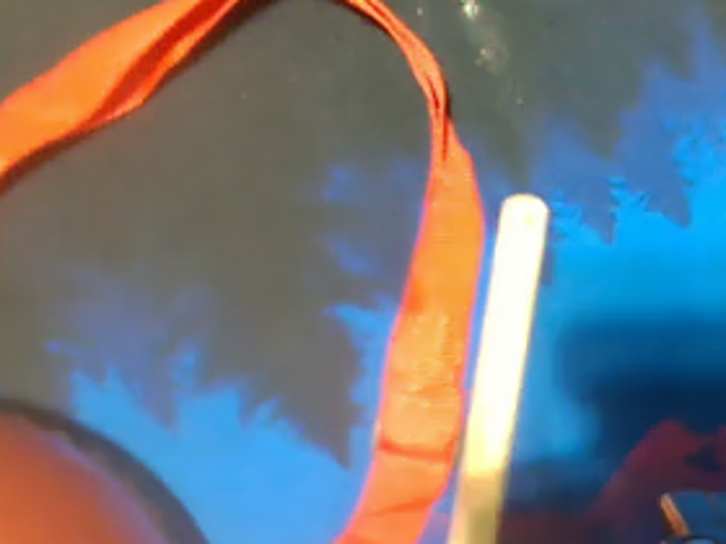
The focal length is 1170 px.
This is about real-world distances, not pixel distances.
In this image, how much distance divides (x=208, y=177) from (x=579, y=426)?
0.144 meters

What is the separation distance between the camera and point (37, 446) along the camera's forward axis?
35.8cm

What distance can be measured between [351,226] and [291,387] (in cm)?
5.6

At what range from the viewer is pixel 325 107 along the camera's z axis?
0.377m

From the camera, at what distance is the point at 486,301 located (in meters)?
0.376

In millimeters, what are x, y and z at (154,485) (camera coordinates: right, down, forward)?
(-67, 69, 393)

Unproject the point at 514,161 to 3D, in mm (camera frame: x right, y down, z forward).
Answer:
(48, -35, 372)

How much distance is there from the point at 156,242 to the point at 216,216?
2.1 centimetres

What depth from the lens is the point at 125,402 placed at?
0.393 m

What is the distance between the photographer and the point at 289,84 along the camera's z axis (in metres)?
0.377

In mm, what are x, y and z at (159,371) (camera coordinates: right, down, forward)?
(-65, 32, 391)

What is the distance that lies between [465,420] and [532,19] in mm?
131

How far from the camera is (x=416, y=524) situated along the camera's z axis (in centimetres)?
38.5

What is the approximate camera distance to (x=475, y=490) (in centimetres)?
38.3

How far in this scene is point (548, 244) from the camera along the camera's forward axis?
1.226ft

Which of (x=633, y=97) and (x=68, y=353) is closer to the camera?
(x=633, y=97)

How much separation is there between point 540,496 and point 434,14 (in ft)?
0.524

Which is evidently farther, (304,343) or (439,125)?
(304,343)

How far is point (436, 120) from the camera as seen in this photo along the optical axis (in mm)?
359

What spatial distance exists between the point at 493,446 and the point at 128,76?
6.47 inches
